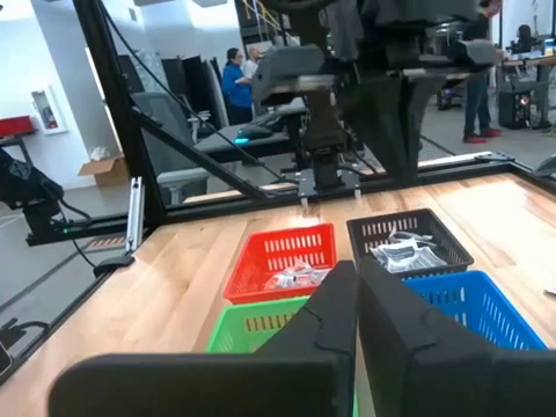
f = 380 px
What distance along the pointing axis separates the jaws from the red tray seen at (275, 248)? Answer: 346 mm.
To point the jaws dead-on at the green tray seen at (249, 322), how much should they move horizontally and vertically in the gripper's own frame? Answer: Shift 77 mm left and 159 mm down.
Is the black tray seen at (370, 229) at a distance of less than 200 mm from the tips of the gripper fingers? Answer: nope
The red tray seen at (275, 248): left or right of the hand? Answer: That's left.
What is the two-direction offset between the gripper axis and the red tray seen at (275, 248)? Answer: Aligning the claw with the red tray seen at (275, 248) in the gripper frame takes 74 mm left and 164 mm down.
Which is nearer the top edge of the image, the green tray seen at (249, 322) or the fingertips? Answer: The fingertips are nearer the top of the image than the green tray seen at (249, 322).
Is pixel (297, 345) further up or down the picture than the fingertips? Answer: Pixel (297, 345) is further down in the picture.
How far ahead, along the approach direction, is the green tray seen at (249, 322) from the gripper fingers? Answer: 186 mm in the pointing direction.
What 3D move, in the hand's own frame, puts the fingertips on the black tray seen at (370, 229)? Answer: It's 50 mm right, 141 mm down and 354 mm forward.
